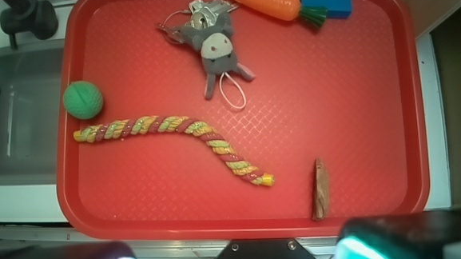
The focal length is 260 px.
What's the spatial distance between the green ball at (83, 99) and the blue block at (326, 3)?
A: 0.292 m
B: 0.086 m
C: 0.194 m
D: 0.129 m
A
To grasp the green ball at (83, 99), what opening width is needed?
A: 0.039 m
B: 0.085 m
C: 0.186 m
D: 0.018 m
A
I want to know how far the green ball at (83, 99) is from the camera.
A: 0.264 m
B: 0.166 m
A
